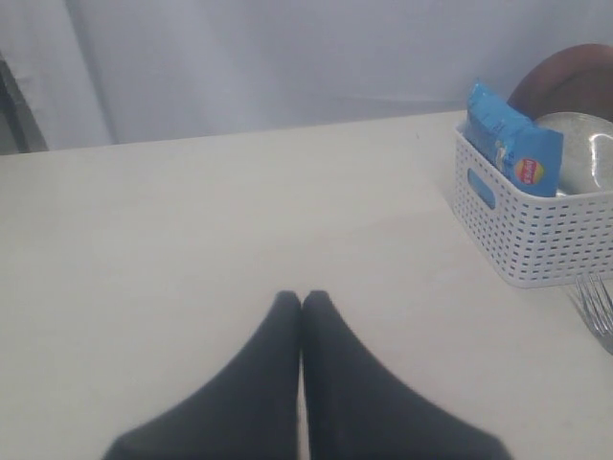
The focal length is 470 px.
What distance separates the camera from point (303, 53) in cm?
90.5

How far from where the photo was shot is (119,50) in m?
0.803

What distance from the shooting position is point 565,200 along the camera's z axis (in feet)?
1.052

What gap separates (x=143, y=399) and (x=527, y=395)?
9.67 inches

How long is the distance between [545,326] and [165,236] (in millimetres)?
337

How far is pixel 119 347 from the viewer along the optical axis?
0.348 m

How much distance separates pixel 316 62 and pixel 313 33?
2.19 inches

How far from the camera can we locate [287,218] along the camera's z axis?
0.478 m

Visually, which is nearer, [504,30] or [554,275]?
[554,275]

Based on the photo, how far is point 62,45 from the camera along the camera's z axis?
30.82 inches

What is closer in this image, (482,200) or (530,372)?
(530,372)

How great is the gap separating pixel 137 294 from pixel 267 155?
0.870ft

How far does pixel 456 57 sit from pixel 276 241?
2.226 ft

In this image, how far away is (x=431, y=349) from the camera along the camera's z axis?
1.092ft

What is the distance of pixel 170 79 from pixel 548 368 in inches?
29.40

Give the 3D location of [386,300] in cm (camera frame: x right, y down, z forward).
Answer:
(6.5, 7.3, 37.4)

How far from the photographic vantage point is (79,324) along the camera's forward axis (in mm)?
369

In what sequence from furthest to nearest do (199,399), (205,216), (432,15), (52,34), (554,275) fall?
(432,15) → (52,34) → (205,216) → (554,275) → (199,399)

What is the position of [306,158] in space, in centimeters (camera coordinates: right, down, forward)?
(0.2, -6.3, 59.1)

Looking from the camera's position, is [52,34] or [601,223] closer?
[601,223]

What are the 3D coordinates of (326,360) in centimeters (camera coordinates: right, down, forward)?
(0.4, 2.6, 8.2)

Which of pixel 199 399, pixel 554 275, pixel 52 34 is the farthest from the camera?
pixel 52 34

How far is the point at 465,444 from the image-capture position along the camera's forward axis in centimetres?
5.4
